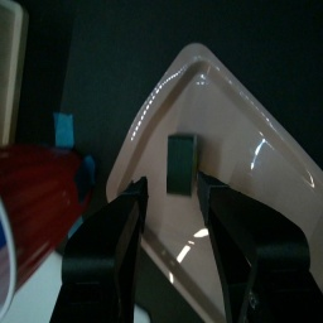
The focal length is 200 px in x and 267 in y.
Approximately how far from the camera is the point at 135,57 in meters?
0.187

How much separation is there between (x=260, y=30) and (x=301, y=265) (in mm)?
147

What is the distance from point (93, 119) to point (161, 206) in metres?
0.098

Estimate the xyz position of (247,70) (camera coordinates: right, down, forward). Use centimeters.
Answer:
(7.3, -5.9, 16.9)

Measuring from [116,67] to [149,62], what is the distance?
0.034 metres

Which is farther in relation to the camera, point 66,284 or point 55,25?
point 55,25

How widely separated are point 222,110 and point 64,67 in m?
0.164

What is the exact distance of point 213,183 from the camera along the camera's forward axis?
0.120m

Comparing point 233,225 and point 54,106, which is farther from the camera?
point 54,106

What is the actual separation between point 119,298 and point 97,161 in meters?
0.149

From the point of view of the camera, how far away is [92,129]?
0.208m

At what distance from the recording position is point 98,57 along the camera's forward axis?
0.195 m

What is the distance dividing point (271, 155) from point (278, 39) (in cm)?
7.3

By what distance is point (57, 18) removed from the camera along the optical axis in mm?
202

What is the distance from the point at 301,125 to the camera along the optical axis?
0.166m

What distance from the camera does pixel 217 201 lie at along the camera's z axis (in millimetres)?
104

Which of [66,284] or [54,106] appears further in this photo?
[54,106]

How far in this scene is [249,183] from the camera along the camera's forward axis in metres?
0.180

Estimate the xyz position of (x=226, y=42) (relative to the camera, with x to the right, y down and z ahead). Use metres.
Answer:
(0.055, -0.078, 0.170)

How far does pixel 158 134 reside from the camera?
0.629 feet

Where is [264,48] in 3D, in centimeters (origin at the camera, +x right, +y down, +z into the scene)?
(8.5, -7.1, 16.4)
